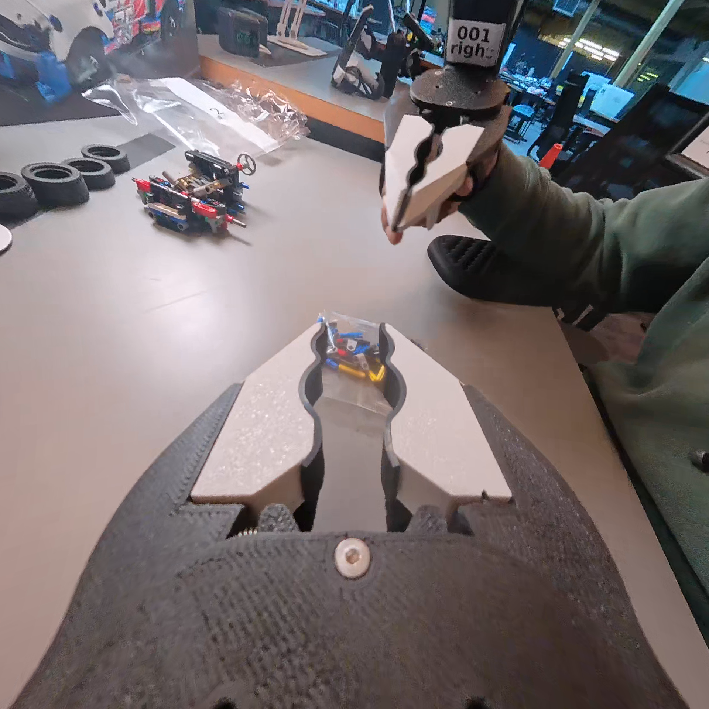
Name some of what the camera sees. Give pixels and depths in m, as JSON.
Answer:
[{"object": "black armrest", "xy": [468, 261], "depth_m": 0.389}, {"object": "partly built lego car chassis", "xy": [192, 195], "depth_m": 0.310}]

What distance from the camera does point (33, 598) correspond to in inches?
4.99

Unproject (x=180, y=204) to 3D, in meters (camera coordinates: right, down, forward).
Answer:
(-0.171, -0.147, 0.291)

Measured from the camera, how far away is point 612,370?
13.09 inches

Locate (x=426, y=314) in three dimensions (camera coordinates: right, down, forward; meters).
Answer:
(0.079, -0.044, 0.326)

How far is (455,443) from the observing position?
0.075 m

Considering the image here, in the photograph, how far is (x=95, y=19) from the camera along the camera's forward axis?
375mm

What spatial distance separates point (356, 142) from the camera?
0.605 m

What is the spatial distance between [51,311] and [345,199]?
1.255ft

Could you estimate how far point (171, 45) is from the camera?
46.6 centimetres

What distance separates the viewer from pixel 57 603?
5.02 inches

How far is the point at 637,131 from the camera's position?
91.7 centimetres

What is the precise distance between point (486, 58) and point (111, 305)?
1.132 ft

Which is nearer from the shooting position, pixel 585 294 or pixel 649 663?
pixel 649 663

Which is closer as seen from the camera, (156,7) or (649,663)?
(649,663)

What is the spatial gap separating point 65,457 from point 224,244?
0.233 metres

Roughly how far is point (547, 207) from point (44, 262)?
48.0cm

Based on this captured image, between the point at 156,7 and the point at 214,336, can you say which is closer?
the point at 214,336
